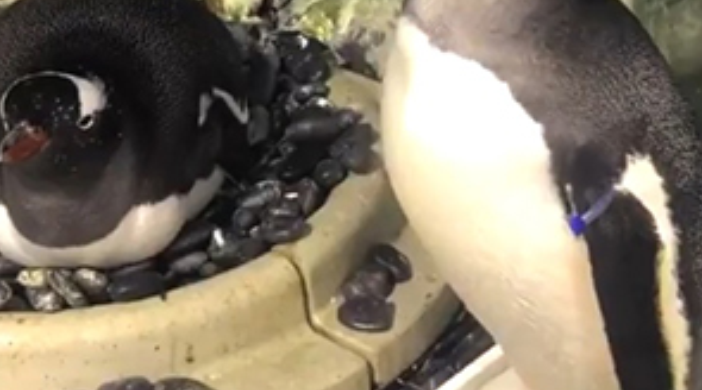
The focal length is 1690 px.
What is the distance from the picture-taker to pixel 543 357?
5.69 ft

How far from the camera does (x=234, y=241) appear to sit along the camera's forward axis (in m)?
2.19

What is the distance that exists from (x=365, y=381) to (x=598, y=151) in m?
0.59

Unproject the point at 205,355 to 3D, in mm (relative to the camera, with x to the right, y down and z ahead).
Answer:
(-175, 193, 2046)

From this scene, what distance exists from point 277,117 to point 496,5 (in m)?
0.92

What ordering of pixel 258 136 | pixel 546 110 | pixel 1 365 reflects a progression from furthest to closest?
pixel 258 136 > pixel 1 365 > pixel 546 110

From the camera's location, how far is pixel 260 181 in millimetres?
2305

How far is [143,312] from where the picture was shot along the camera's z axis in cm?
201

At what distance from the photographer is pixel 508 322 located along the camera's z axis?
1730 mm

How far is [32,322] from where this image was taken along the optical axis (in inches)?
78.5

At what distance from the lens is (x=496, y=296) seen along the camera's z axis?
1.71 metres

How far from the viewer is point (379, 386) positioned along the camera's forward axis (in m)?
2.10

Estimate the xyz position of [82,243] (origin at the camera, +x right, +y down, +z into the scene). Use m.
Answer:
(-0.33, 0.06, 2.11)

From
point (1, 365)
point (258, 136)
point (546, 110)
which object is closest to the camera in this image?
point (546, 110)

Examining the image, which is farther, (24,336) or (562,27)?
(24,336)

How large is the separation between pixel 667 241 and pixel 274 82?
105 centimetres

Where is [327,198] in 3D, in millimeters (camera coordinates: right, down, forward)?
(-32, 5, 2252)

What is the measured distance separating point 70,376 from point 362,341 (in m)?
0.36

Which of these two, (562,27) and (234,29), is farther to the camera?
(234,29)

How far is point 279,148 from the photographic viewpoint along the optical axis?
242cm

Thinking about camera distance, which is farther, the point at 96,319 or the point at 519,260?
the point at 96,319

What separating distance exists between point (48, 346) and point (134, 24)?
0.50 metres

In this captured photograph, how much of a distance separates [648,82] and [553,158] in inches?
5.6
